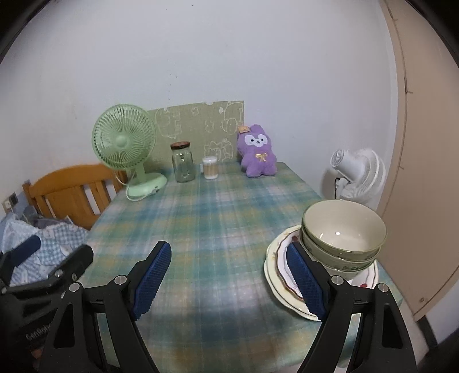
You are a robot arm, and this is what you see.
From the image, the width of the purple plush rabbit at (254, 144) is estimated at 116 mm.
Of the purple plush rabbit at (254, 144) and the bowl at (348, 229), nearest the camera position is the bowl.
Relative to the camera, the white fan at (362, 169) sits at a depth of 626 mm.
